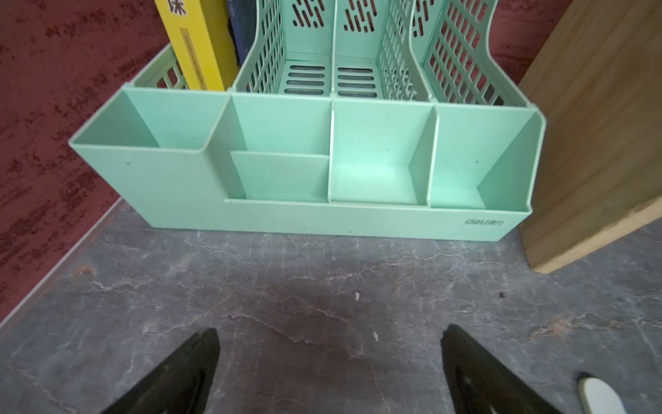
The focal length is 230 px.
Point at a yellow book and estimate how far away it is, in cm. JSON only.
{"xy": [194, 19], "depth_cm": 20.3}
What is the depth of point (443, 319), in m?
0.178
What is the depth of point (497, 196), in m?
0.219
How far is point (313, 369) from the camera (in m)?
0.157
